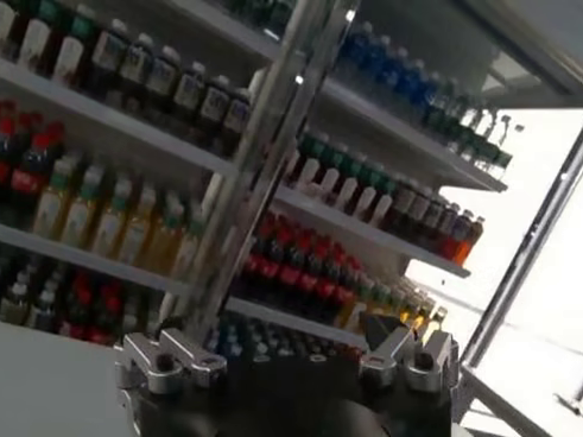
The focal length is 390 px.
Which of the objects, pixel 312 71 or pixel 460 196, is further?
pixel 460 196

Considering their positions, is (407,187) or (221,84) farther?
(407,187)

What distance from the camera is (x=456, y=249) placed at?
4.871ft

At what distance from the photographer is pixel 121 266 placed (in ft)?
3.226

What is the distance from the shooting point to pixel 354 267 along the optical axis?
51.50 inches

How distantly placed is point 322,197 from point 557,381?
2.865 m

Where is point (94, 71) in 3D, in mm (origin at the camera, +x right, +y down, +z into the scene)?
(-481, -357, 917)

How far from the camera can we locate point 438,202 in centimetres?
140.7

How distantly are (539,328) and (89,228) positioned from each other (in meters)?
2.908

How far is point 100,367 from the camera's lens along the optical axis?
46.8 cm

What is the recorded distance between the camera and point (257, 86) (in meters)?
1.172

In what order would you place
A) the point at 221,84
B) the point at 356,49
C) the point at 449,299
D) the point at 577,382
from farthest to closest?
1. the point at 577,382
2. the point at 449,299
3. the point at 356,49
4. the point at 221,84

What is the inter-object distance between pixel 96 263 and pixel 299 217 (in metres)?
0.797

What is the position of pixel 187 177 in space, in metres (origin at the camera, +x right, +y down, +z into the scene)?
(-0.363, -0.141, 1.333)

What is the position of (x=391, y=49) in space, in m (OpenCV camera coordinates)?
(0.311, -0.532, 1.271)

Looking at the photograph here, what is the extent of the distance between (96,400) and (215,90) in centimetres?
82.1

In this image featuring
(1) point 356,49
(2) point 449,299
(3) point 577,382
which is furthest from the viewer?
(3) point 577,382

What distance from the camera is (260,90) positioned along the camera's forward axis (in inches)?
42.90

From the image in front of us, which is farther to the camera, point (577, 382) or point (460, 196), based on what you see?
point (577, 382)

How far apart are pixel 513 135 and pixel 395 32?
57.4 centimetres

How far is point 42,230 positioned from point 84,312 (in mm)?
240

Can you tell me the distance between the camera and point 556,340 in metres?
2.859

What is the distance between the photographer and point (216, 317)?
3.281 feet
